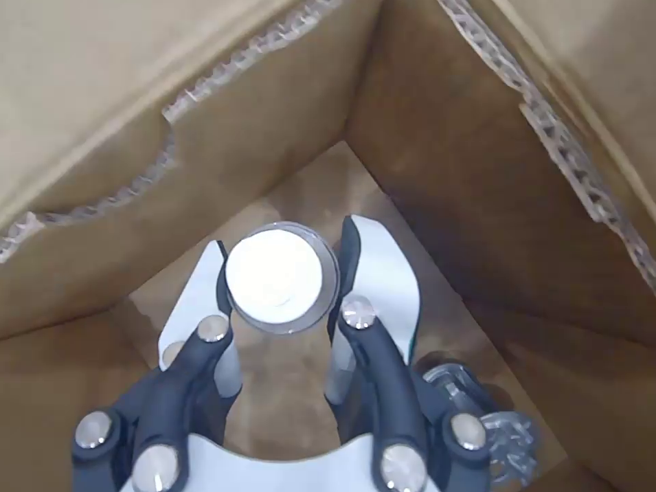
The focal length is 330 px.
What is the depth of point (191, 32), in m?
0.088
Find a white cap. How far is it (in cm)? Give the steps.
Pixel: (274, 270)
Opposite edges: (257, 233), (293, 321)
Span in pixels = √((293 − 257)² + (321 − 233)²) = 95 px
True span ≈ 2.7 cm
Distance from the camera = focal length × true span / span in pixels = 330 × 2.7 / 95 = 9.4 cm
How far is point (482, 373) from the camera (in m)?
0.231
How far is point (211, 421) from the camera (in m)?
0.079
